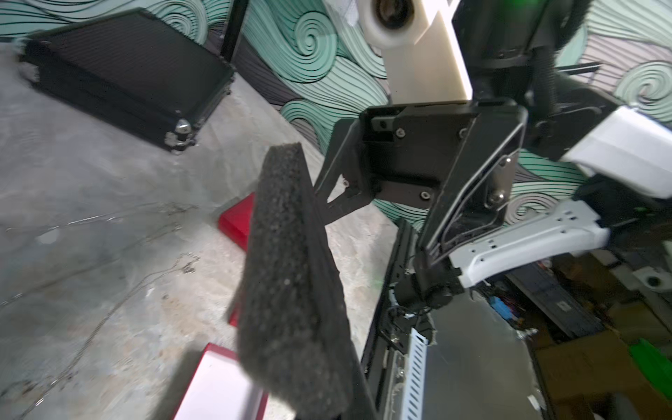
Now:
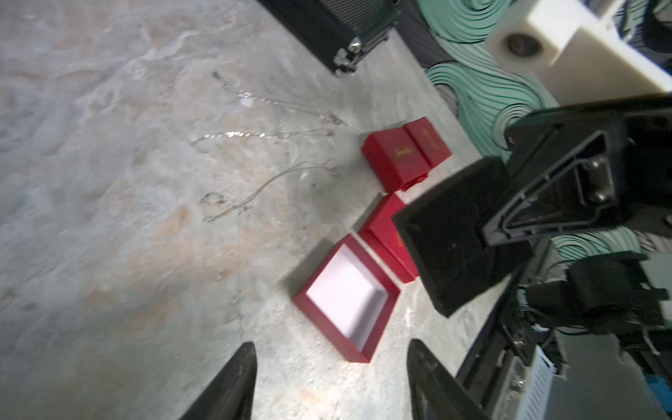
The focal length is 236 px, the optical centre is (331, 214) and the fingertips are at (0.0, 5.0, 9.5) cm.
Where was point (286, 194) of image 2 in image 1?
[129, 326]
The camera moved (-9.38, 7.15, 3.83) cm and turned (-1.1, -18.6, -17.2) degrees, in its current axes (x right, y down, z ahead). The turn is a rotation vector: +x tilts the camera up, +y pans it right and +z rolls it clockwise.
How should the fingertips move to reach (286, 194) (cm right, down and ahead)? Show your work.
Same point in image 1: (129, 326)
Lens distortion: small
Without the rotation = (129, 326) rotated by (1.1, 18.6, 17.2) degrees = (219, 258)
Disparity in x = 219 - 286 = -67 px
Pixels from centre = 219 - 331 = -112 px
Depth = (focal length × move right - pixels from centre × move ahead) / disparity = (236 × (-9.38) - (-112) × 3.83) / (-67) = (-2213.68 - (-428.96)) / (-67) = -1784.72 / (-67) = 26.6 cm
Right of the camera ≈ -5.1 cm
Down from the camera ≈ -2.1 cm
From the fingertips = (right, down, depth) - fingertips = (-5.1, -2.1, 26.6) - (0.0, 5.0, 9.5) = (-5.1, -7.1, 17.1) cm
Would the fingertips close on that exact spot? no
